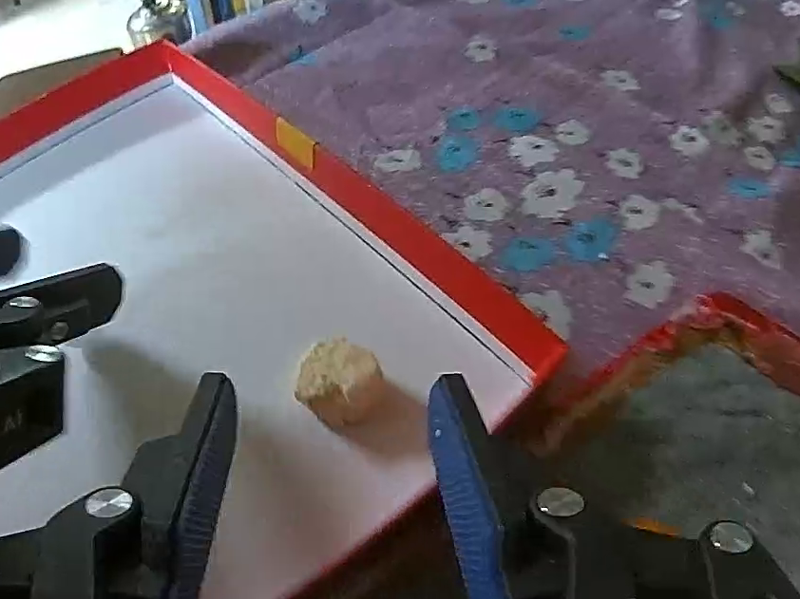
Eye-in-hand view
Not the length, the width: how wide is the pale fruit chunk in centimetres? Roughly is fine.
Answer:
approximately 3 cm
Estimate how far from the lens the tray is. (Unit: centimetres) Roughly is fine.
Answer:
approximately 17 cm
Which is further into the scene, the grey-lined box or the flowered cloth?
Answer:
the flowered cloth
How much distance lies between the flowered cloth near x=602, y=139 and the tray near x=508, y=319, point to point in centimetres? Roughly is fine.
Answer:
approximately 13 cm
